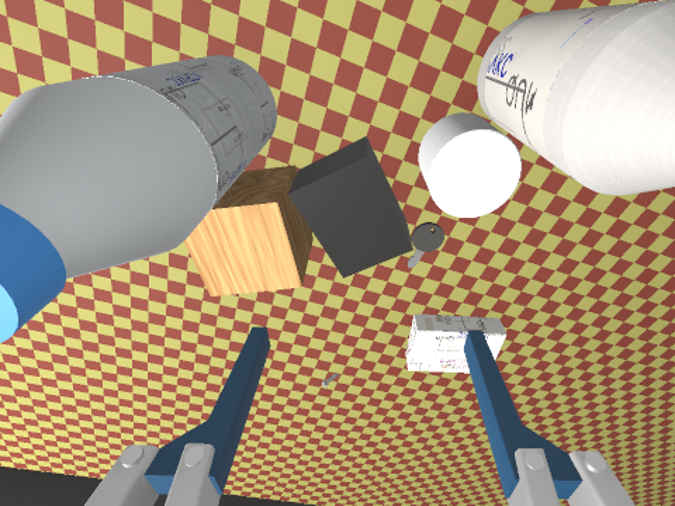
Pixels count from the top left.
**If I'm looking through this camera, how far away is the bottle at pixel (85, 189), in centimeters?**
around 8.8 centimeters

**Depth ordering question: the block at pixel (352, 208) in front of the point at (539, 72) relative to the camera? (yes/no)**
no

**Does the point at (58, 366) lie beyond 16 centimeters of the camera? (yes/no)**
yes

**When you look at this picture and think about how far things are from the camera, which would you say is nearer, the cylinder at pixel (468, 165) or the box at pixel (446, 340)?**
the cylinder

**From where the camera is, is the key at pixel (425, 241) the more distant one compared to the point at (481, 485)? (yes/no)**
no

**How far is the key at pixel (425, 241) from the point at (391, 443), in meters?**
around 0.304 meters

